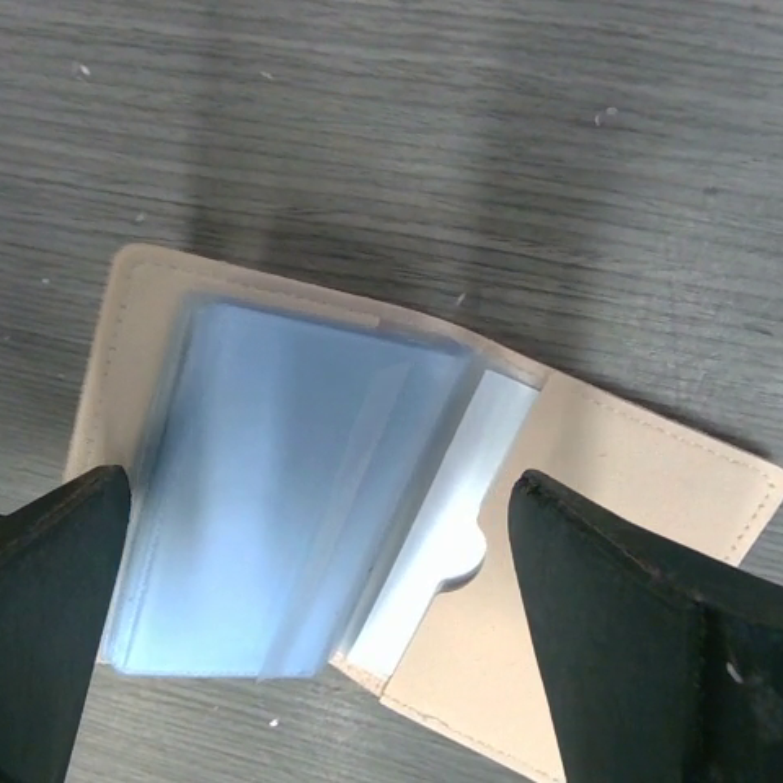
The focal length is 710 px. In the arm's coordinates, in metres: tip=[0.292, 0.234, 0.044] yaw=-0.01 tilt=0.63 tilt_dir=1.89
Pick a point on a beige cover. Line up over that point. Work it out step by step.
Beige cover: at (656, 508)
Spot straight below the gripper: (315, 482)
Offset right in the image ≈ 0.077 m
Offset up in the image ≈ -0.012 m
Image right, in the arm's axes = (cos(yaw), sin(yaw)) = (cos(-0.01), sin(-0.01)) = (1.000, -0.010)
Image up, in the arm's axes = (-sin(yaw), cos(yaw)) = (0.010, 1.000)
Move = offset right × image right + offset up × image up = 0.077 × (1.000, -0.010) + (-0.012) × (0.010, 1.000) = (0.077, -0.013) m
Target = tip + move = (0.292, 0.234) + (0.077, -0.013) = (0.369, 0.221) m
Distance to move = √(0.077² + (-0.013)²) = 0.078 m
Already lined up (within 0.02 m)? 0.078 ≥ 0.02, so no
